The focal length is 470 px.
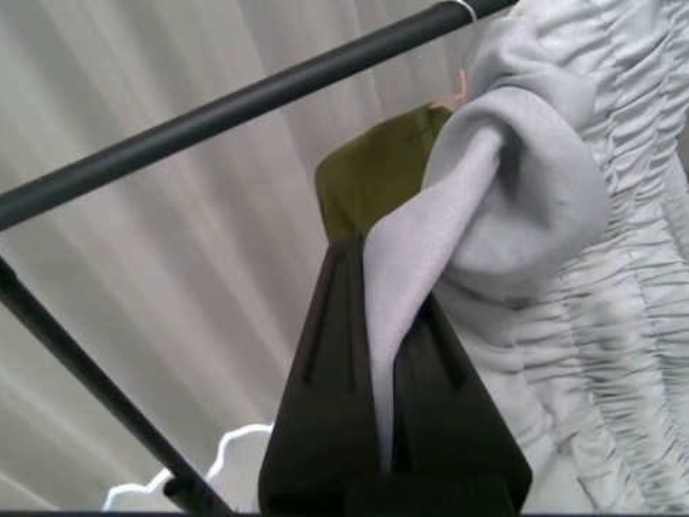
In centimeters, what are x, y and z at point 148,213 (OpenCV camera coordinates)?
(-41.8, -9.6, 97.1)

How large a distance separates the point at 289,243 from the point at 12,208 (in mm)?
840

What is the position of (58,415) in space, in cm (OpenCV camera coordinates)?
(-74.4, 41.0, 115.9)

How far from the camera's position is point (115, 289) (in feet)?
3.41

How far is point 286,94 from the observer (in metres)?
0.37

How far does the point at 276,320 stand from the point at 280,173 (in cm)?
42.7

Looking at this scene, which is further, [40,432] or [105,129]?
[40,432]

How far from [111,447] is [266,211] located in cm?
83.4

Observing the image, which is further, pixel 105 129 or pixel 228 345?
pixel 228 345

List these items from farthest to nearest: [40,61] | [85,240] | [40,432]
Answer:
[40,432] → [85,240] → [40,61]

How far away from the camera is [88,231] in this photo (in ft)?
3.06

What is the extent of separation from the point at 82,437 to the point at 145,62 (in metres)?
1.01

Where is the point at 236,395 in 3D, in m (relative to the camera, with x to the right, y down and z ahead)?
(-0.326, 0.415, 1.379)

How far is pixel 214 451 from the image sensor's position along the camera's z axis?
143.7cm

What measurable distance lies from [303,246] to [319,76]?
2.704 ft

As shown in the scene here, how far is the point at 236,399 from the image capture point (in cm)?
139.0

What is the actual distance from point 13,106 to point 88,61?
14.3cm

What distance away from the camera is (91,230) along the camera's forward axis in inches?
36.79

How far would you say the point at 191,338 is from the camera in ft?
3.96

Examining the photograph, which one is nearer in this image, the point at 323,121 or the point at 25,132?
the point at 25,132

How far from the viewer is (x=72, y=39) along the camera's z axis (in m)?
0.72

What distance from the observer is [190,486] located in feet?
1.82

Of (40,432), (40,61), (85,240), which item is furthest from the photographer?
(40,432)
